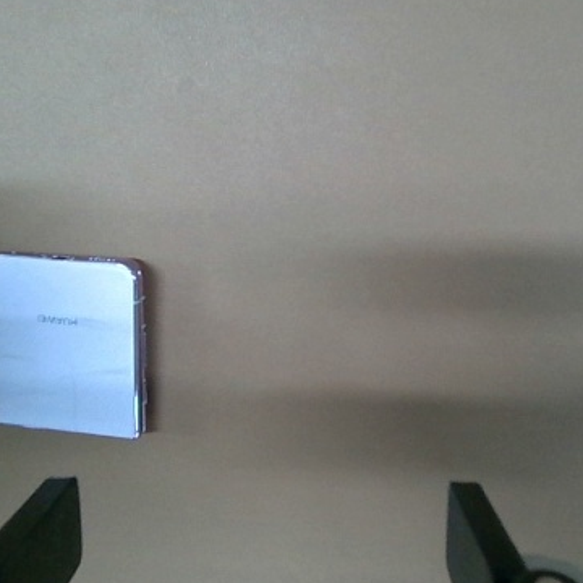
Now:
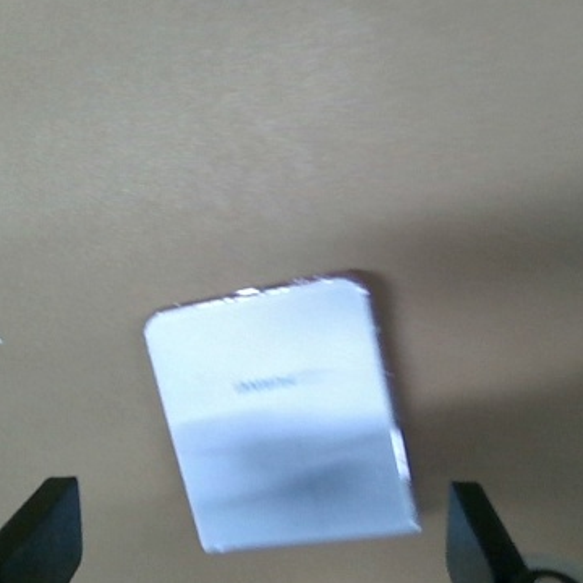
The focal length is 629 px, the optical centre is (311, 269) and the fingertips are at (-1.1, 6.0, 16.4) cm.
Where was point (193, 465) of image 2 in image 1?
out of view
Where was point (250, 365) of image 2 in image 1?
[50, 305]
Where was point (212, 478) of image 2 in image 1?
[10, 374]
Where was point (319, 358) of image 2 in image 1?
[96, 312]
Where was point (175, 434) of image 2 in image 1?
out of view
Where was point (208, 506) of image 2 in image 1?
[3, 391]
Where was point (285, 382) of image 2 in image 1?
[71, 323]
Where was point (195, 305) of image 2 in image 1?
[24, 256]
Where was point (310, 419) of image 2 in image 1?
[82, 350]
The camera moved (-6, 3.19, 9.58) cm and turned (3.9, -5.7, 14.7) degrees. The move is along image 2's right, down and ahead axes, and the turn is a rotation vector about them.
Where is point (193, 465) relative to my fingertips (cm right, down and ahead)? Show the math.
Match in image 1: out of view, so can't triangulate
Estimated depth ≈ 20.3 cm
Right of the camera = (x − centre x) × depth ÷ focal length = (193 − 311) × 20.3 ÷ 629 = -3.8 cm
Down from the camera = (y − centre y) × depth ÷ focal length = (465 − 269) × 20.3 ÷ 629 = 6.3 cm
Offset = (right, down, depth) − fingertips = (-3.8, 6.3, 20.3) − (-1.1, 6.0, 16.4) = (-2.7, 0.3, 3.9) cm
If I closed now, would that point be between the fingertips? no
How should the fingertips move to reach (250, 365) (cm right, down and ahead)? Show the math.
Match in image 1: (50, 305)
Lens distortion: small
Without the rotation = (50, 305) rotated by (-3.9, 5.7, -14.7) degrees = (140, 402)
Parallax in x = 140 − 250 = -110 px
Pixels from centre = 140 − 311 = -171 px
Depth = (focal length × move right − pixels from centre × move ahead) ÷ parallax = (629 × (-6) − (-171) × 9.58) ÷ (-110) = (-3774 − (-1638.18)) ÷ (-110) = -2135.82 ÷ (-110) = 19.4 cm
Right of the camera = (x − centre x) × depth ÷ focal length = (250 − 311) × 19.4 ÷ 629 = -1.9 cm
Down from the camera = (y − centre y) × depth ÷ focal length = (365 − 269) × 19.4 ÷ 629 = 3.0 cm
Offset = (right, down, depth) − fingertips = (-1.9, 3.0, 19.4) − (-1.1, 6.0, 16.4) = (-0.8, -3.0, 3.0) cm
If I closed now, would that point be between the fingertips? no
